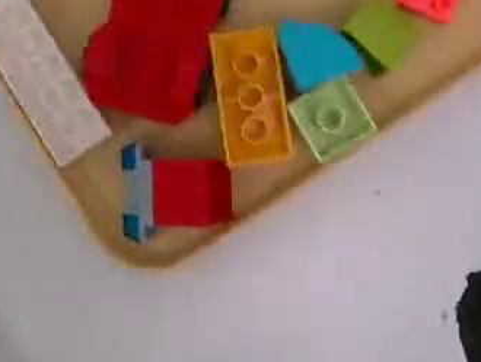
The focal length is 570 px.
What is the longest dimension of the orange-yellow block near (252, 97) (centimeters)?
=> 6.5 centimeters
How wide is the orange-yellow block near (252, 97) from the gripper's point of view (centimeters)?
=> 3.2 centimeters
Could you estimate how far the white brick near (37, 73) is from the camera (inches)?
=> 11.5 inches
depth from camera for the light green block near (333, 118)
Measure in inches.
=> 10.8 inches
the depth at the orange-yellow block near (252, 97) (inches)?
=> 11.0 inches
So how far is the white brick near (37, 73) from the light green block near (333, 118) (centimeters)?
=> 15.0 centimeters
